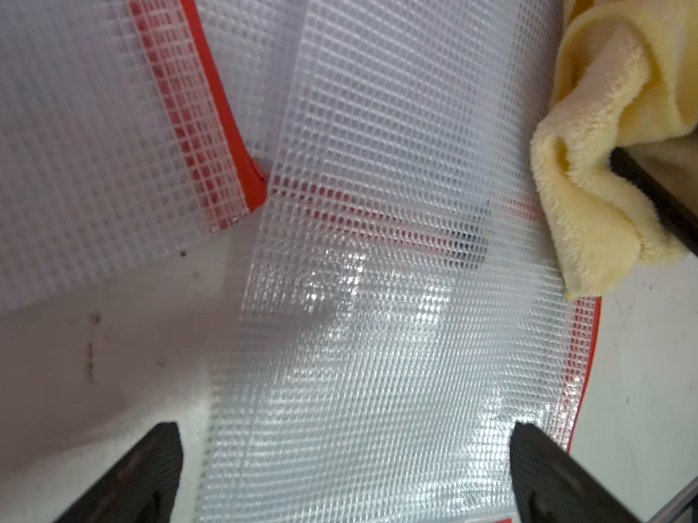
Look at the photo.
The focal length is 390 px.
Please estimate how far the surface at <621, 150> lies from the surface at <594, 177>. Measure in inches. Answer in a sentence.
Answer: The segment joining the surface at <621, 150> and the surface at <594, 177> has a length of 1.0in.
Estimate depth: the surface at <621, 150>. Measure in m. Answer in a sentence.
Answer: In camera coordinates, the surface at <621, 150> has a depth of 0.159m.
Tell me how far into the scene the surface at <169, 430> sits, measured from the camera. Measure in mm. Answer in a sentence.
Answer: The estimated depth of the surface at <169, 430> from the camera is 93mm.
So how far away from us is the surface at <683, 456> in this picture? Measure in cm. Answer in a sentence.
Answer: Seen from the camera, the surface at <683, 456> lies at a depth of 31.3cm.
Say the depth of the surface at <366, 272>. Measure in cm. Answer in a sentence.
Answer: The range from the camera to the surface at <366, 272> is 13.5cm.
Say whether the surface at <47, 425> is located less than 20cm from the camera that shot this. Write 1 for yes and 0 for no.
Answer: 1
